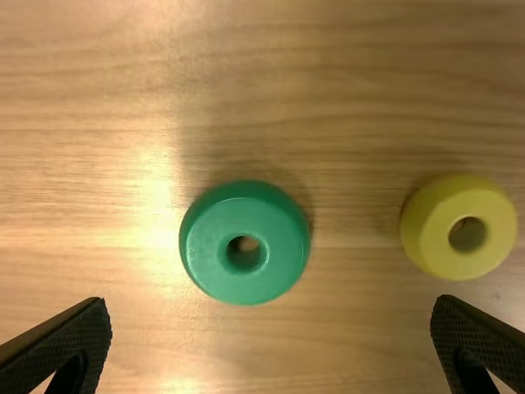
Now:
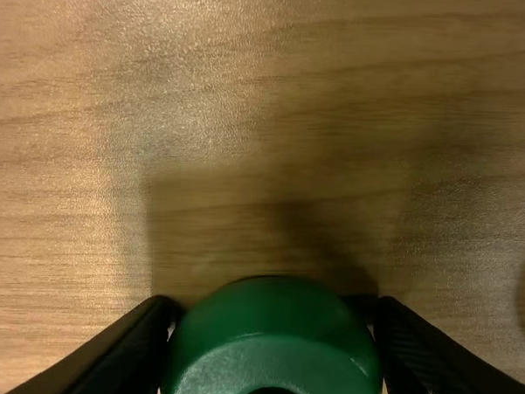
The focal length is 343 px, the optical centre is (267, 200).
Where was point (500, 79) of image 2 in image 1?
[333, 59]
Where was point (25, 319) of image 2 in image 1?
[66, 197]
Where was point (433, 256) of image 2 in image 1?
[309, 162]
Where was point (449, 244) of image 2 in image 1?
[318, 155]
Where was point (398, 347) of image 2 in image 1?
on the gripper
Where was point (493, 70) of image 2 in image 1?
[329, 54]
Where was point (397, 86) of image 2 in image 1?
[279, 61]
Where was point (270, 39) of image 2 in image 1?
[212, 34]
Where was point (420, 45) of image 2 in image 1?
[289, 40]
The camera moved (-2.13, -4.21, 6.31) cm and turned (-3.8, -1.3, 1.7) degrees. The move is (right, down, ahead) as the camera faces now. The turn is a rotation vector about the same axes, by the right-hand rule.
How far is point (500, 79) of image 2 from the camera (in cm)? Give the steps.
Match in image 1: (333, 59)
Lens distortion: small
Without the rotation = (333, 59) rotated by (3.8, 1.3, -1.7) degrees = (339, 29)
Shift in x = 339 - 500 = -161 px
Pixels from centre = 339 - 267 = 72 px
Depth = (focal length * move right - pixels from centre * move ahead) / shift = (343 * (-2.13) - 72 * 6.31) / (-161) = (-730.59 - 454.32) / (-161) = -1184.91 / (-161) = 7.4 cm
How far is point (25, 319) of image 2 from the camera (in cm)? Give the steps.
Match in image 1: (66, 197)
Lens distortion: small
Without the rotation = (66, 197) rotated by (3.8, 1.3, -1.7) degrees = (76, 180)
Shift in y = 180 - 319 = -139 px
Pixels from centre = 180 - 200 = -20 px
Depth = (focal length * move down - pixels from centre * move ahead) / shift = (343 * (-4.21) - (-20) * 6.31) / (-139) = (-1444.03 - (-126.2)) / (-139) = -1317.83 / (-139) = 9.5 cm
